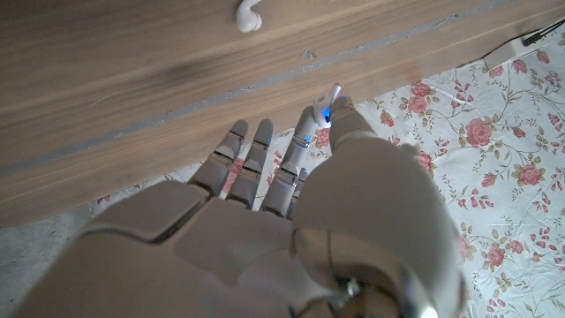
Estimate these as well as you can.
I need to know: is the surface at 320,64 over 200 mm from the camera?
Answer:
yes
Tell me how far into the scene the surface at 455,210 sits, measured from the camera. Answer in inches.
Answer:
22.1 in
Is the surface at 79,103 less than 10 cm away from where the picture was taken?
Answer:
no
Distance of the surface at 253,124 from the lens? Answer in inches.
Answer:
16.0 in
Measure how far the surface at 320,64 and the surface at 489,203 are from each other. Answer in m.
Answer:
0.652 m
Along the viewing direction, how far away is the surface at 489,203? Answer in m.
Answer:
0.567 m
